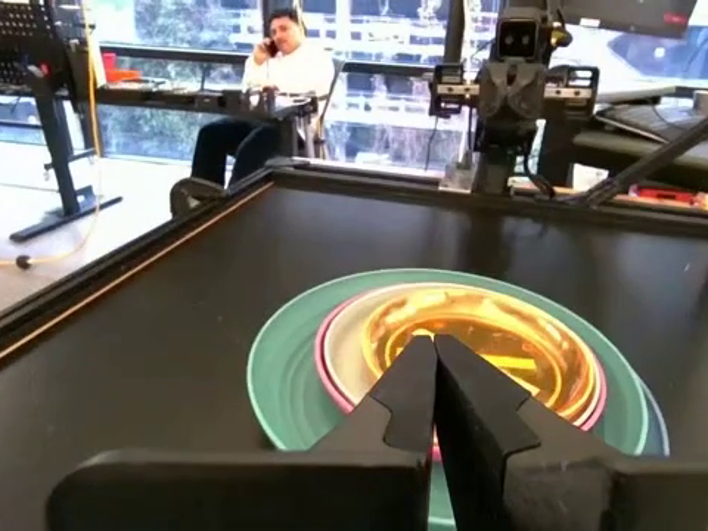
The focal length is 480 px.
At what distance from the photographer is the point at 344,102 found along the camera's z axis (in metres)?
3.430

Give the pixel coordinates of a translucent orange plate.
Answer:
(477, 347)

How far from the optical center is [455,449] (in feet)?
0.266

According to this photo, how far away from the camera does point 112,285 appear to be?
1.545 ft

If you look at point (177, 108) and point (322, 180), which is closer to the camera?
point (322, 180)

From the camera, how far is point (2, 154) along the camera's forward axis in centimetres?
392.1

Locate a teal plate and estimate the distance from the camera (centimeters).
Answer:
[278, 387], 31.2 centimeters

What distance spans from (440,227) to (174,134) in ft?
10.860

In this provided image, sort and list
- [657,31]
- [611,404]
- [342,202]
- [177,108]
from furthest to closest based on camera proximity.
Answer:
1. [177,108]
2. [657,31]
3. [342,202]
4. [611,404]

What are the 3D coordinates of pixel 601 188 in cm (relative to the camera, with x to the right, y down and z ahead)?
(36.5, -11.4, 67.9)

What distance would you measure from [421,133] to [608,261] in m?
3.022

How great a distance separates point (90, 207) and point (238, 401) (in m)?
3.101

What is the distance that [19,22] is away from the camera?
2.045 meters

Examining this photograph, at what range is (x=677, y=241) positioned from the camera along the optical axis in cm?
61.6

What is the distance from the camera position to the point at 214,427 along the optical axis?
309 mm

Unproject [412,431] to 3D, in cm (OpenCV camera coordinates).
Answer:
(0.8, 2.2, 6.2)

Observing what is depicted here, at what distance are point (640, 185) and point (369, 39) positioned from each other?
2.774m

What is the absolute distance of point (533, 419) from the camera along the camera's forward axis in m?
0.064

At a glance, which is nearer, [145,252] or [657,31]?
[145,252]
